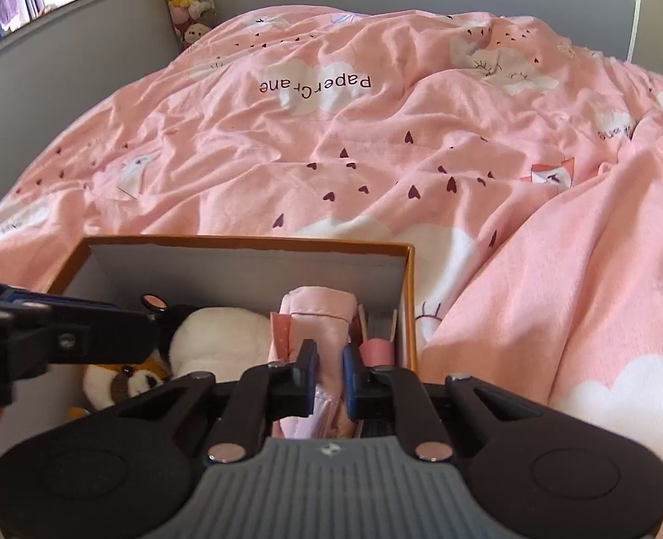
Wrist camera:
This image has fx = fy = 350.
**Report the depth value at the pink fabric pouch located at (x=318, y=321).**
14.7 centimeters

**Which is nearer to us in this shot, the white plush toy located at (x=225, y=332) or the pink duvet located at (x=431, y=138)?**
The white plush toy

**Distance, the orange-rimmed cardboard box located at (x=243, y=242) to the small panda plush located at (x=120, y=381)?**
12.6 centimeters

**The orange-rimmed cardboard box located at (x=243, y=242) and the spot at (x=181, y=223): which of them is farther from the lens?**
The spot at (x=181, y=223)

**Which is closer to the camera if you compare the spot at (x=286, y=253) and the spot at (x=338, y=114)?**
The spot at (x=286, y=253)

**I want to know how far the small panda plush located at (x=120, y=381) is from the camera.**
19.2 centimeters

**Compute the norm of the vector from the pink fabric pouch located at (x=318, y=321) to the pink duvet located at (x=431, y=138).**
30.9 centimeters

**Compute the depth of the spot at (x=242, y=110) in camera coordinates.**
44.8 centimeters

